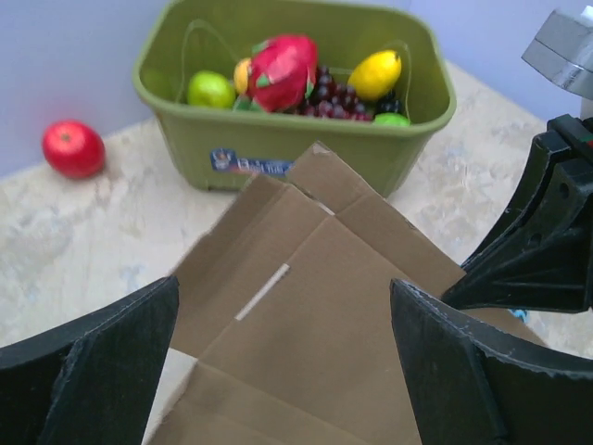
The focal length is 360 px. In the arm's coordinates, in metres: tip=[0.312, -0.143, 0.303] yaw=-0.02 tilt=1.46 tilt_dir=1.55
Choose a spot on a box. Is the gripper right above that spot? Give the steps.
Box: at (284, 319)
Spot straight below the gripper: (280, 364)
Error right in the picture ~ 0.002 m
Error up in the picture ~ 0.021 m
Picture right, in the arm's axes = (cos(yaw), sin(yaw)) = (cos(-0.02), sin(-0.02)) = (1.000, -0.020)
Picture up, in the arm's axes = (-sin(yaw), cos(yaw)) = (0.020, 1.000)
Move = error right * picture right + error up * picture up = 0.002 * (1.000, -0.020) + 0.021 * (0.020, 1.000) = (0.002, 0.021) m
New position = tip + move = (0.312, -0.143) + (0.002, 0.021) = (0.314, -0.122) m
Distance to move = sqrt(0.002**2 + 0.021**2) = 0.021 m
Lined up (within 0.02 m)? 0.021 >= 0.02, so no
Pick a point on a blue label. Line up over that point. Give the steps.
Blue label: at (225, 161)
Spot straight below the gripper: (280, 364)
Error right in the picture ~ -0.078 m
Error up in the picture ~ 0.262 m
Picture right, in the arm's axes = (cos(yaw), sin(yaw)) = (cos(-0.02), sin(-0.02)) = (1.000, -0.020)
Picture up, in the arm's axes = (-sin(yaw), cos(yaw)) = (0.020, 1.000)
Move = error right * picture right + error up * picture up = -0.078 * (1.000, -0.020) + 0.262 * (0.020, 1.000) = (-0.073, 0.264) m
New position = tip + move = (0.312, -0.143) + (-0.073, 0.264) = (0.239, 0.121) m
Distance to move = sqrt((-0.073)**2 + 0.264**2) = 0.274 m
Lined up to begin with (within 0.02 m)? 0.274 >= 0.02, so no
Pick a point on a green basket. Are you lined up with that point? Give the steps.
Green basket: at (217, 146)
Spot straight below the gripper: (280, 364)
Error right in the picture ~ -0.084 m
Error up in the picture ~ 0.260 m
Picture right, in the arm's axes = (cos(yaw), sin(yaw)) = (cos(-0.02), sin(-0.02)) = (1.000, -0.020)
Picture up, in the arm's axes = (-sin(yaw), cos(yaw)) = (0.020, 1.000)
Move = error right * picture right + error up * picture up = -0.084 * (1.000, -0.020) + 0.260 * (0.020, 1.000) = (-0.079, 0.262) m
New position = tip + move = (0.312, -0.143) + (-0.079, 0.262) = (0.233, 0.119) m
Distance to move = sqrt((-0.079)**2 + 0.262**2) = 0.274 m
Lined up (within 0.02 m)? 0.274 >= 0.02, so no
